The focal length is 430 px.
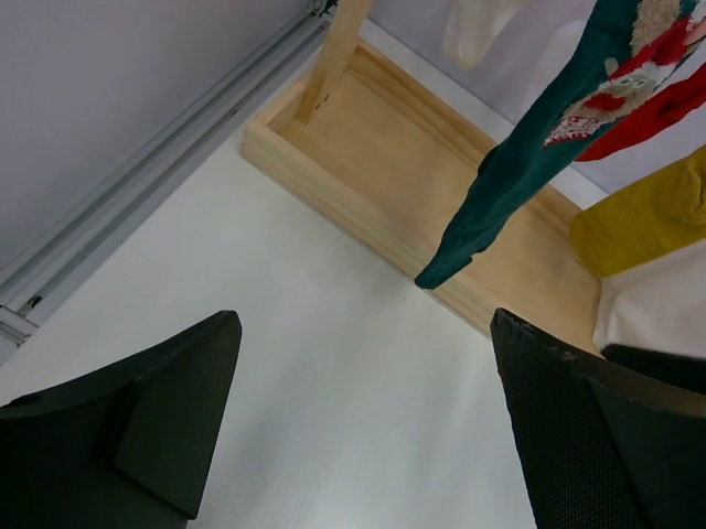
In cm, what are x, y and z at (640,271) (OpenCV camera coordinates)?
(35.8, 0.8, 54.2)

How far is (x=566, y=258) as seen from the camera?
61.4 cm

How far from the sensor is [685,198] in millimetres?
390

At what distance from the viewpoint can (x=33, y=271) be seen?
38.2 cm

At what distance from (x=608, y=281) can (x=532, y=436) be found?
0.57 meters

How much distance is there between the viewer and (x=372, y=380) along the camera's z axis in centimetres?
43.4

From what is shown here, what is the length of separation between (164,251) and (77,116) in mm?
135

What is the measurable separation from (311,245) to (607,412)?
41.1 cm

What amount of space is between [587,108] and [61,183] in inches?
16.88

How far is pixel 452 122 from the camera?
586mm

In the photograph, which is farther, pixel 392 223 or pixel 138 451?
pixel 392 223

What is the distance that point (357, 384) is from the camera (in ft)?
1.40

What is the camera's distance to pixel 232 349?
143 millimetres

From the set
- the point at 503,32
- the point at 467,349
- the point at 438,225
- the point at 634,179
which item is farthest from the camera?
the point at 634,179

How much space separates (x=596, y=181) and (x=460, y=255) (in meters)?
0.54

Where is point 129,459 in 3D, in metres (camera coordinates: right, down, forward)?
(-0.044, 0.037, 0.082)

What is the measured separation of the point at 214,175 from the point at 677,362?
1.452 feet

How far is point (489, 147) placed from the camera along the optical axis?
58.5 centimetres

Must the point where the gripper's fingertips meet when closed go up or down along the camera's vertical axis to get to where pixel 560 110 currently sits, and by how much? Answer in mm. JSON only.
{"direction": "up", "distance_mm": 101}

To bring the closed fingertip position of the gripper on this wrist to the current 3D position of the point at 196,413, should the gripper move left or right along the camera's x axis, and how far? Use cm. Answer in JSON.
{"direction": "left", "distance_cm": 4.4}

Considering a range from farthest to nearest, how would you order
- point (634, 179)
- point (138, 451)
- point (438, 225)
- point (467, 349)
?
point (634, 179), point (438, 225), point (467, 349), point (138, 451)

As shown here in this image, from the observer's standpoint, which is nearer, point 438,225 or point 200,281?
point 200,281

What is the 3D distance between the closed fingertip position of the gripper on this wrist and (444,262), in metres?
0.21

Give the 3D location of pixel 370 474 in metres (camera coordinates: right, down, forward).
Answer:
(0.011, 0.193, 0.396)

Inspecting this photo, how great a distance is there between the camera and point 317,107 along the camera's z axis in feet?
1.73

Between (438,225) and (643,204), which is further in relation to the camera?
(438,225)

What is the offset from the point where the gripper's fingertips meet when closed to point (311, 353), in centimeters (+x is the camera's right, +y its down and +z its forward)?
(-4.7, 6.7, 27.4)
